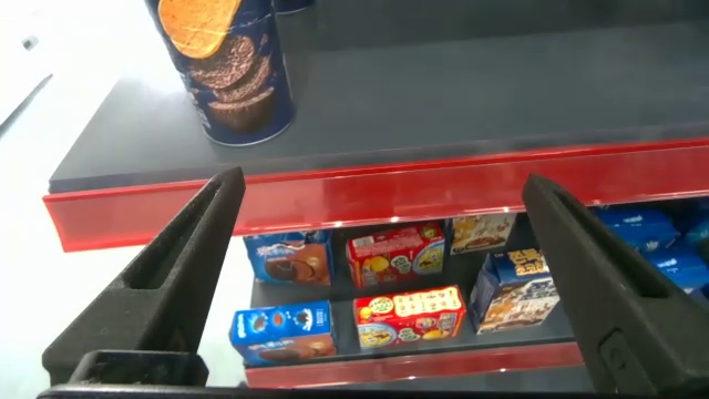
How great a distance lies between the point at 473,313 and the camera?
1.723 ft

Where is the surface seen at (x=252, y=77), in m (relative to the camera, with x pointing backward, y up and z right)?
(-0.199, 0.072, -0.056)

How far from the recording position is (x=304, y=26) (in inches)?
13.40

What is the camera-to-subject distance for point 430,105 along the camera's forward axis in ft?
0.80

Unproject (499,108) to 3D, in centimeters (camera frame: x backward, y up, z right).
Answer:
(-24.0, 6.6, 9.6)

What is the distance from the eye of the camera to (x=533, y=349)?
515 millimetres

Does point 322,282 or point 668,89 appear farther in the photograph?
point 322,282

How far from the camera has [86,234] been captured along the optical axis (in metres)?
0.22

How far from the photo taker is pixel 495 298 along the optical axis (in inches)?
17.82

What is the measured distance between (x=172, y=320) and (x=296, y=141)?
16.3cm

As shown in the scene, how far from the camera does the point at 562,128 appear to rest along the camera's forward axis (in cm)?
22.2

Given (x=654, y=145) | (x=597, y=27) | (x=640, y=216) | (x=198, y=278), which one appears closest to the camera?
(x=198, y=278)

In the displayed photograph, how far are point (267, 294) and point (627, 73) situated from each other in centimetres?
52.8

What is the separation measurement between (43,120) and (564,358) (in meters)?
2.38

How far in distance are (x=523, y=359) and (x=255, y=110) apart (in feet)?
1.71

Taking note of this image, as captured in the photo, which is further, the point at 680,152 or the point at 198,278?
the point at 680,152

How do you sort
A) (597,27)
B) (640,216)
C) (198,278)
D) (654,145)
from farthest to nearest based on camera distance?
(640,216), (597,27), (654,145), (198,278)

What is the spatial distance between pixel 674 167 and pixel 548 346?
14.86 inches

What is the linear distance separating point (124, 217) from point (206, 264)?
159 millimetres

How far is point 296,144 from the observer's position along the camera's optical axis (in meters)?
0.23

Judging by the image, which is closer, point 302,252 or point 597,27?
point 597,27

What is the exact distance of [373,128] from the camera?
23.2 cm

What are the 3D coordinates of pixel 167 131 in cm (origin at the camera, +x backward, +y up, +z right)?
(-24.4, 5.1, -12.6)
